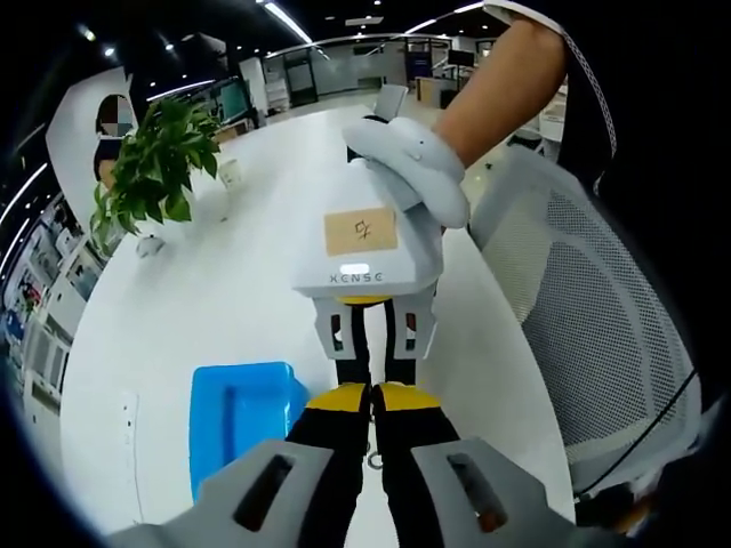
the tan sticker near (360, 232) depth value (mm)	85
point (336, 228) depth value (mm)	86
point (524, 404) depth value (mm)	186
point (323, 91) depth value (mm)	4773
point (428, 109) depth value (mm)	3863
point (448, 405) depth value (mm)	204
